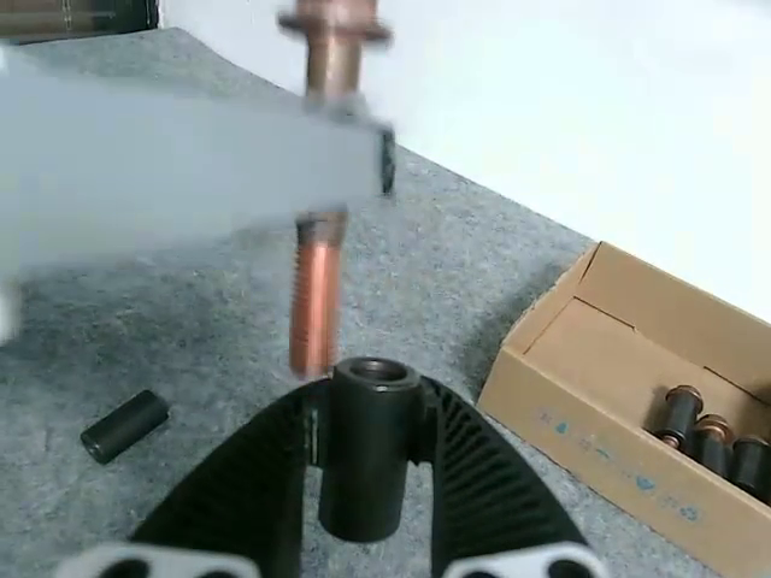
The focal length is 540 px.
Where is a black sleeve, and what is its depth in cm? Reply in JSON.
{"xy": [365, 464], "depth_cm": 11.7}
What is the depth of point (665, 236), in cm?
44.1
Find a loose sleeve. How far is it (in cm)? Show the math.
Location: (124, 425)
Edges: (114, 409), (138, 441)
Span in the image = √((138 − 114)² + (441 − 409)²) = 40 px
True span ≈ 1.8 cm
Depth = focal length × true span / span in the image = 540 × 1.8 / 40 = 24.3 cm
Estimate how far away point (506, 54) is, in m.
0.45
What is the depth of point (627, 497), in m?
0.27
